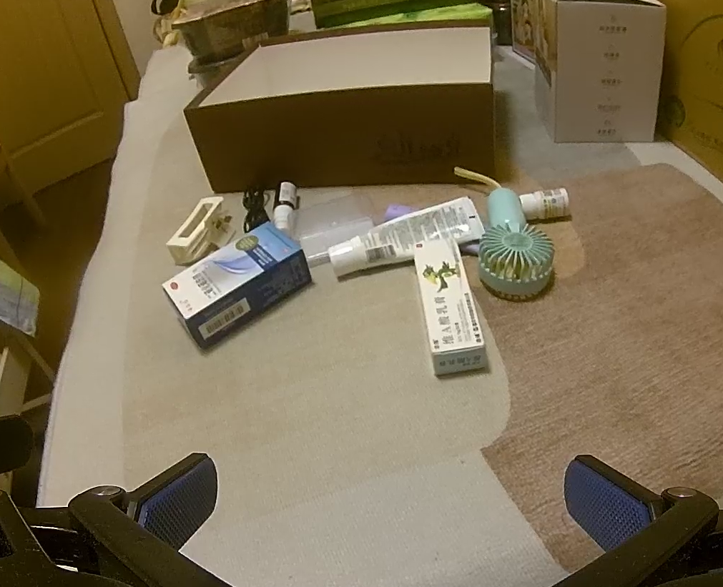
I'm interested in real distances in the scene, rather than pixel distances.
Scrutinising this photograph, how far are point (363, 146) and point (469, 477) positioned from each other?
0.366 meters

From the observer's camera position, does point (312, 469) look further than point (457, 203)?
No

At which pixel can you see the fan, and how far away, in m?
(515,259), 0.414 m

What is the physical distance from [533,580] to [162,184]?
0.656m

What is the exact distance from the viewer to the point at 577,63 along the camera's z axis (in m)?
0.532

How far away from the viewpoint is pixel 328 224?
534 millimetres

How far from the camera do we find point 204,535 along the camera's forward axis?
1.063ft

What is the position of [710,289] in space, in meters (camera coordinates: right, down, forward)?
(0.305, -0.008, 0.398)

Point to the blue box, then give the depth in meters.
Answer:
[237, 284], 0.443 meters

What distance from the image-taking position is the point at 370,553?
299mm

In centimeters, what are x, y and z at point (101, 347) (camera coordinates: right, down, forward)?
(-25.7, 4.9, 48.2)

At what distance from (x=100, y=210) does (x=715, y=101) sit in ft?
5.902

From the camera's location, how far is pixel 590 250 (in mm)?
458

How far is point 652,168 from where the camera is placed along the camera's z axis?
542 mm

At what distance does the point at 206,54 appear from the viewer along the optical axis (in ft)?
2.677

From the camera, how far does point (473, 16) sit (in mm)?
771

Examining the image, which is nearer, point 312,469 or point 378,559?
point 378,559

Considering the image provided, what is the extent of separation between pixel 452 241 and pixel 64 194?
1948mm

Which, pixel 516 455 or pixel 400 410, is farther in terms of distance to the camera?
pixel 400 410

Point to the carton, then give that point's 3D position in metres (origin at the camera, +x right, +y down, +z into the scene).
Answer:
[451,309], at (0.068, 0.012, 0.401)
